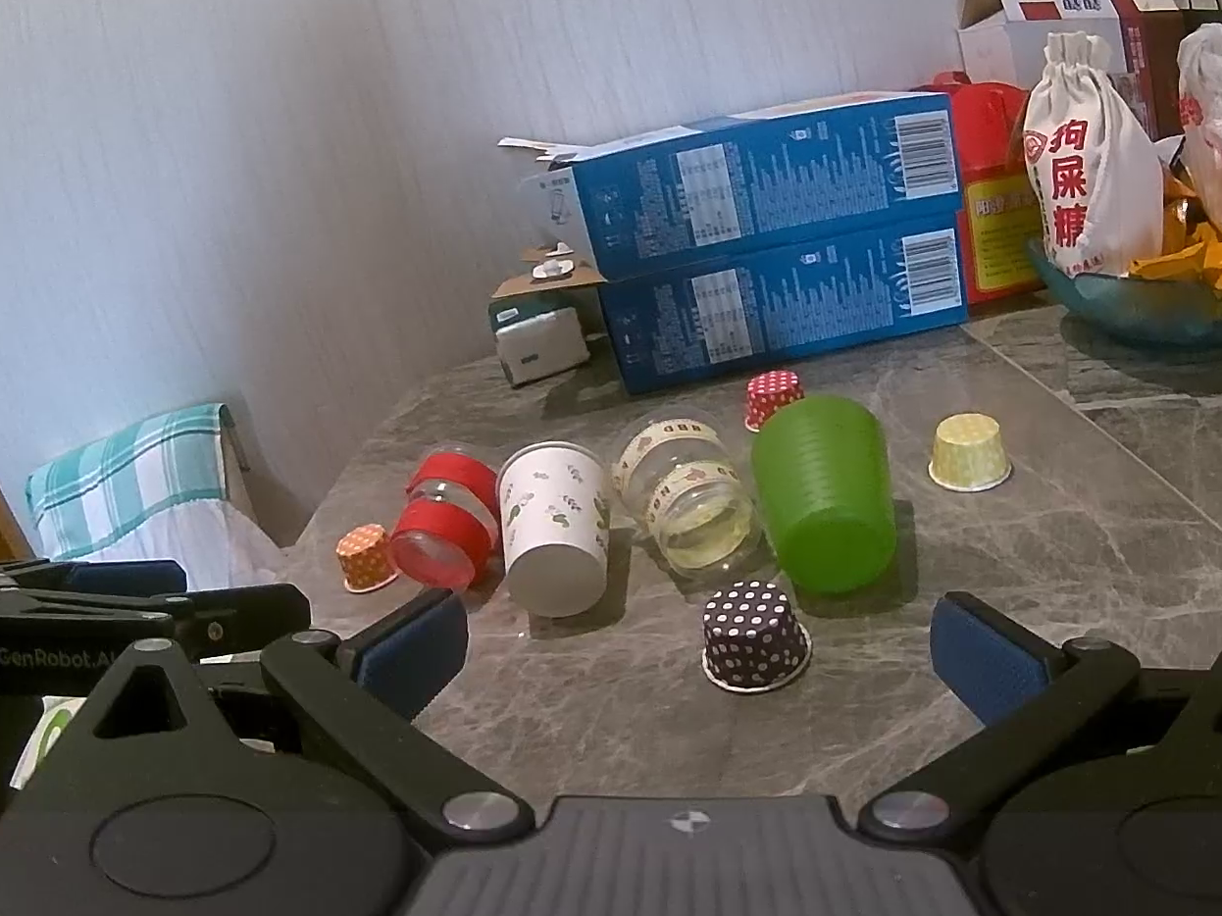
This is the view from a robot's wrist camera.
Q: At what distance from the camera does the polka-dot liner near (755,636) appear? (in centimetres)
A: 29.7 centimetres or so.
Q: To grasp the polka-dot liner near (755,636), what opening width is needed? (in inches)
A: Around 1.9 inches across.
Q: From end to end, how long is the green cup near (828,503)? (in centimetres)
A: Roughly 10.5 centimetres at its longest.
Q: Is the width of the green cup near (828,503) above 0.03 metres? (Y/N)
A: Y.
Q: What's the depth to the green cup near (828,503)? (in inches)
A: 12.9 inches from the camera.
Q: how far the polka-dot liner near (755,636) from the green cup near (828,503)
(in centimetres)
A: Close to 7.0 centimetres.
